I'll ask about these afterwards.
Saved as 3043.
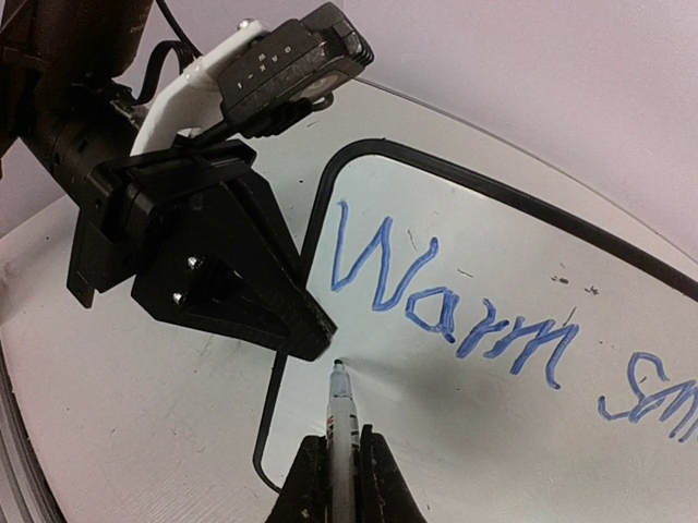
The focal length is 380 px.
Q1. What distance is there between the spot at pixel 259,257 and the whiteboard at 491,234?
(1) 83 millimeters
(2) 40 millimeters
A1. (1)

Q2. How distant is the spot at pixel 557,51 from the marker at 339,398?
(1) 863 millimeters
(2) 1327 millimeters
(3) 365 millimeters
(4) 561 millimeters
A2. (4)

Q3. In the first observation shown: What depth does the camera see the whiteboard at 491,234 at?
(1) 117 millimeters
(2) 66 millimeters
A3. (1)

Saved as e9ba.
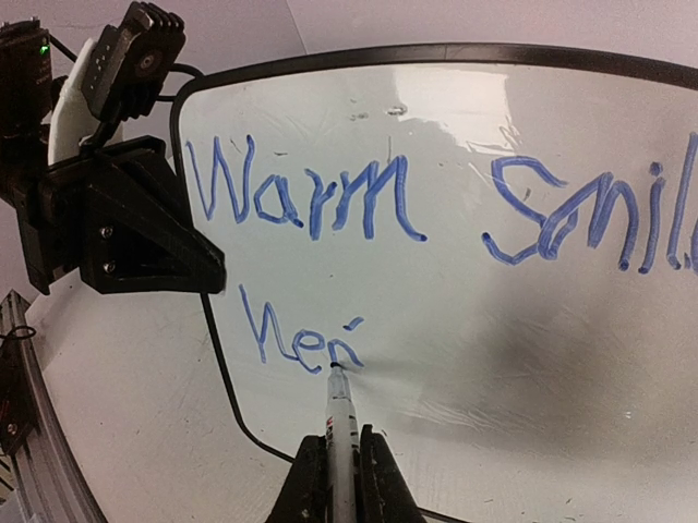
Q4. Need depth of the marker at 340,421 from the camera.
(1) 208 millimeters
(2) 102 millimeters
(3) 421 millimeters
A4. (2)

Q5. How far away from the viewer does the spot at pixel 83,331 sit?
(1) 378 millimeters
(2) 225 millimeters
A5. (1)

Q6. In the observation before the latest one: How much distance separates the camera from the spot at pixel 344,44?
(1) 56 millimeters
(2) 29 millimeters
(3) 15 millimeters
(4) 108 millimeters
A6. (4)

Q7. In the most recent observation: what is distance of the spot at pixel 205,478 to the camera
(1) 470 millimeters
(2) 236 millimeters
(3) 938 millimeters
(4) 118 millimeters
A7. (2)

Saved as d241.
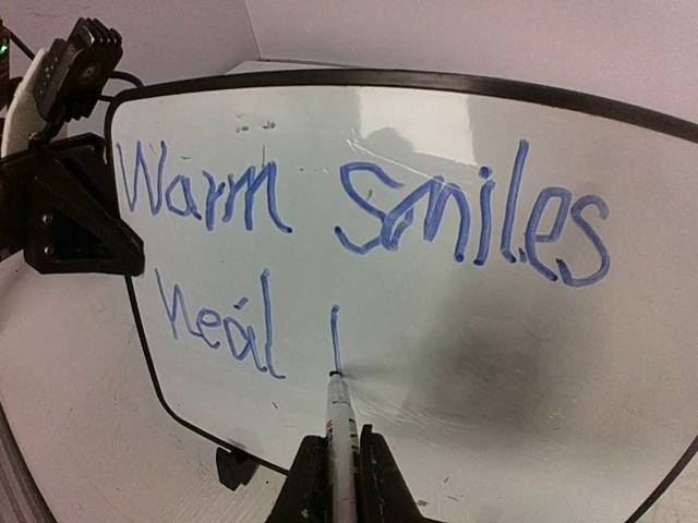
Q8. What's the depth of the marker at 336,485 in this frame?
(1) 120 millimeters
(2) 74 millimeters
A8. (2)

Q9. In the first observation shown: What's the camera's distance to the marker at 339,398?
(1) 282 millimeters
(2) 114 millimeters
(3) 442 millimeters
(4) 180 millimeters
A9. (2)

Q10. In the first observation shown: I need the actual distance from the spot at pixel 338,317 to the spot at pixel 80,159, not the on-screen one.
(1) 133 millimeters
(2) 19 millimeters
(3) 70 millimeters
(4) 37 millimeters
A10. (1)

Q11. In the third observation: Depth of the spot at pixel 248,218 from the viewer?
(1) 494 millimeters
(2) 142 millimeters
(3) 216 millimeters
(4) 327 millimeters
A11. (2)

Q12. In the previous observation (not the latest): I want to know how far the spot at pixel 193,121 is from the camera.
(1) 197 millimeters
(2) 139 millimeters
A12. (2)

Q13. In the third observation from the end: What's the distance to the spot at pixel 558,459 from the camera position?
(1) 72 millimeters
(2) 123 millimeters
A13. (2)

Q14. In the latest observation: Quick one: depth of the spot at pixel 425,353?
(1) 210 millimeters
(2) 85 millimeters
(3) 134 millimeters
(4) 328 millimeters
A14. (3)

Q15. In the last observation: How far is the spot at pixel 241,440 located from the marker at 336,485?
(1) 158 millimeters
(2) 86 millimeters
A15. (1)

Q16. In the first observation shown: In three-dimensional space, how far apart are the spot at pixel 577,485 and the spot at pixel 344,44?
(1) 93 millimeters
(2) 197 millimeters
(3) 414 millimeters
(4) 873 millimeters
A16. (2)

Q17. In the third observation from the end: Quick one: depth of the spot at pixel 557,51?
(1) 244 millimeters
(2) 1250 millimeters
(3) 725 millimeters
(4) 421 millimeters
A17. (4)

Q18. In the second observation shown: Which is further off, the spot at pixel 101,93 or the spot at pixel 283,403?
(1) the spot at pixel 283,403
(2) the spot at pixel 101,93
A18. (1)

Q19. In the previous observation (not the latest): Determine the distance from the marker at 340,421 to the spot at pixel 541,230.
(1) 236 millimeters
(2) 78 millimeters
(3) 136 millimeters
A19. (2)

